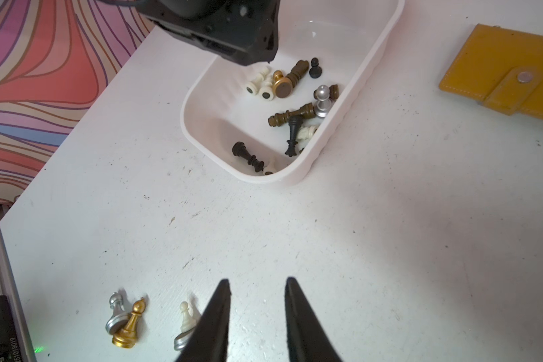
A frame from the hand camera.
Which way should the camera pan to push the white pawn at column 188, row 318 out of the frame as quickly as possible: left or right? Answer in JSON. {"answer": "right"}
If you walked around to the far side and faced the camera, would the white pawn be on your right or left relative to the yellow wallet? Answer in JSON. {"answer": "right"}
If the image is covered over from the bottom upward, is the white pawn hidden before the yellow wallet? Answer in JSON. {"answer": "yes"}
Hit the yellow wallet sideways toward the nearest side edge of the frame. Which way is that, left or right? Answer in JSON. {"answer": "right"}
